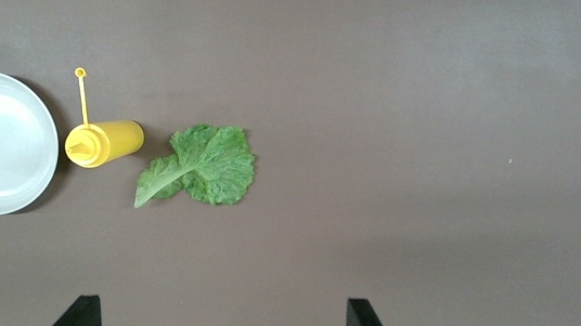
[request] In the wrist camera's image, what's the vertical gap between the yellow squeeze bottle located at (92, 143) and the gripper's pointing direction? Tell me briefly.
[reply] It's 4.0 centimetres up.
[request] Which way is the green lettuce leaf located at (210, 165), left or right of the gripper jaws? Tell me briefly.
[reply] That's left.
[request] Left or right of the claw is the yellow squeeze bottle located at (92, 143)? Tell me briefly.
[reply] Left, as far as I can tell.
[request] What's the along-axis gap between the gripper tips and the green lettuce leaf located at (210, 165)? Tell me briefly.
[reply] Looks like 40.9 centimetres.
